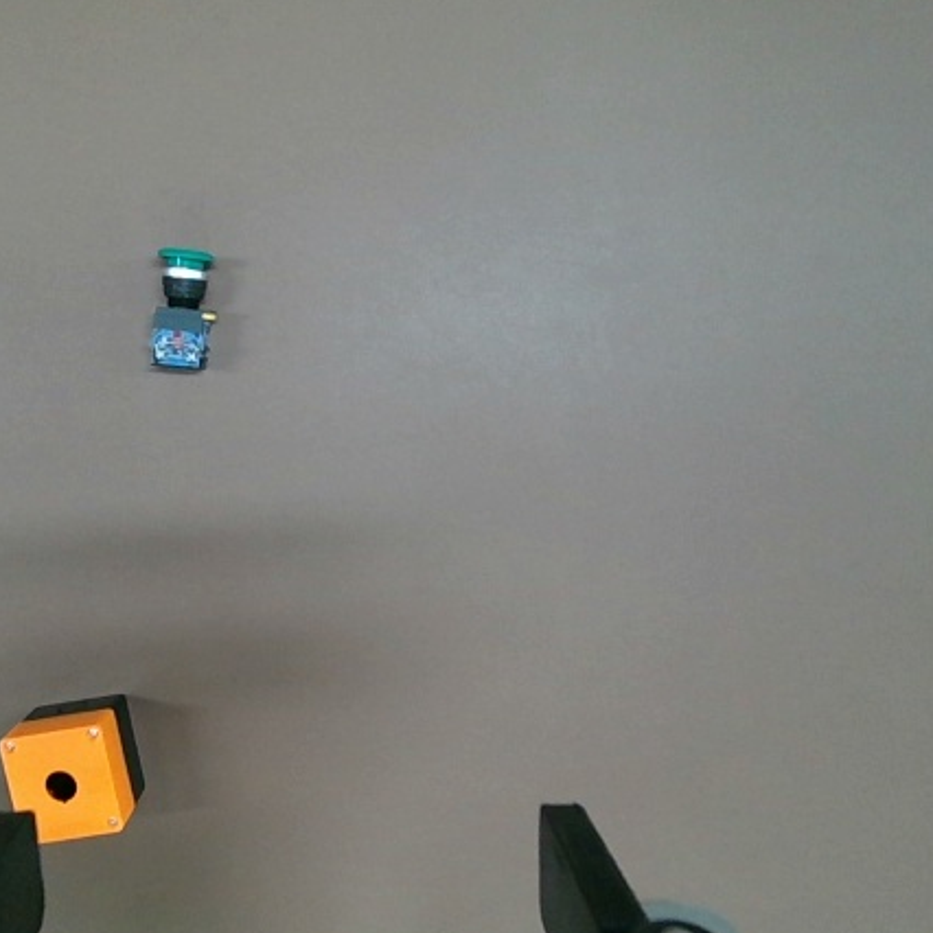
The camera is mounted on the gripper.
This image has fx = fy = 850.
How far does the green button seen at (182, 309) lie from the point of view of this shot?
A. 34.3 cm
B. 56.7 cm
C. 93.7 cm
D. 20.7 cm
B. 56.7 cm
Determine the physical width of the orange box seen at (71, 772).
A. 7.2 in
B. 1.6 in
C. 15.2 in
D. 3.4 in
D. 3.4 in
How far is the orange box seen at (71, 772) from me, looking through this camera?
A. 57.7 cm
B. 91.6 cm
A. 57.7 cm
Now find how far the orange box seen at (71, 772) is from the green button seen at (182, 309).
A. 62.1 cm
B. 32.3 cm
B. 32.3 cm
